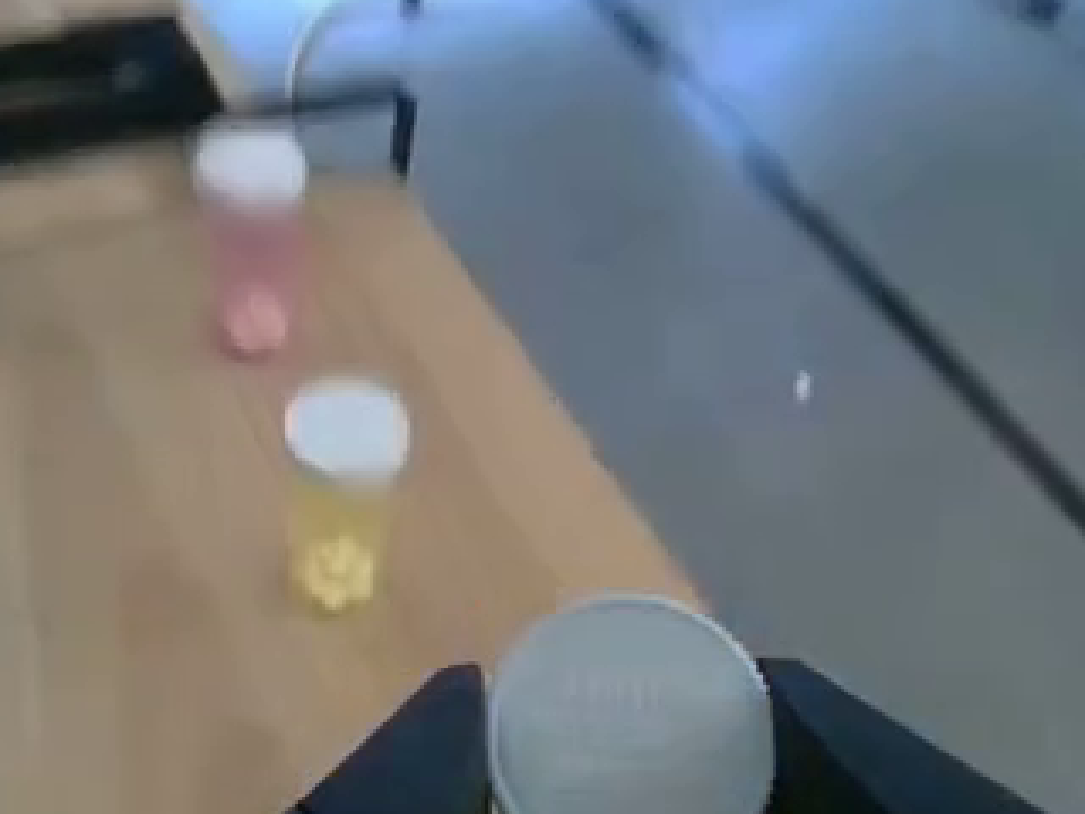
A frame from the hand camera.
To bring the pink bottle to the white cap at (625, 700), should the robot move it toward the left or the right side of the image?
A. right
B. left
A
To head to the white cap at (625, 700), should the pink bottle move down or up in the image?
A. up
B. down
B
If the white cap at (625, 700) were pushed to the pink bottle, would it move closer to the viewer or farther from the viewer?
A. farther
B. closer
A
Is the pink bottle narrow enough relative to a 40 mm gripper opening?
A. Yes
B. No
A
